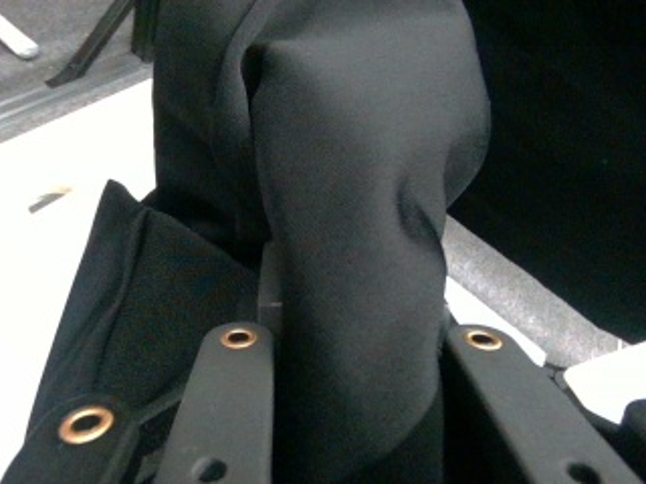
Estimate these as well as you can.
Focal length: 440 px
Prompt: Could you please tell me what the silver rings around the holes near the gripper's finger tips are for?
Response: They're actually copper or gold-coloured, not silver.

Prompt: How much farther away does pixel (85, 25) sit than pixel (602, 101)? Answer in a sentence.
Response: Pixel (85, 25) sits 41.6 centimeters further back.

Prompt: In the actual world, pixel (529, 164) is how far from pixel (529, 390)? Tell me briefly.
Response: Around 130.8 centimeters, point to point.

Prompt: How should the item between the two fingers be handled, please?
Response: Hold it gently but firmly and lift it slowly, since it looks soft and could slip or snag.

Prompt: I'd like the distance from the camera to the black cloth near (352, 202). Tell me briefly.
Response: About 7.7 centimeters.

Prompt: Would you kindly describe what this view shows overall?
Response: A dark, smooth piece of fabric bulges up between two dark gripper fingers in the middle of the view. More dark material lies around it, over a bright white surface and some grey areas. The picture is a little blurry and grainy.

